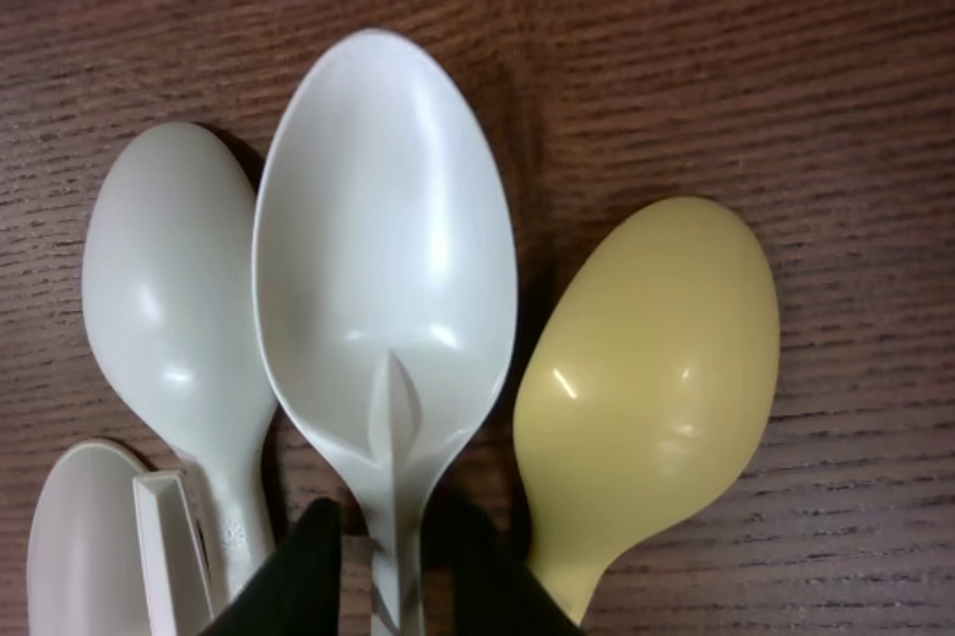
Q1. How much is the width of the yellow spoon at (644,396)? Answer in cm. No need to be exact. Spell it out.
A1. three centimetres

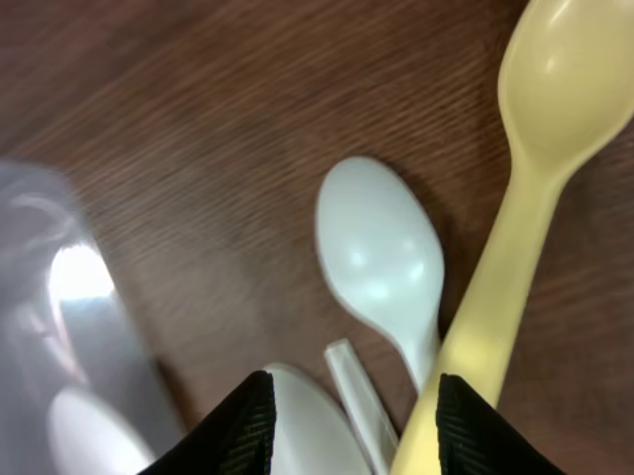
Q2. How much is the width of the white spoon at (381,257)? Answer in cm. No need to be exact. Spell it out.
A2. three centimetres

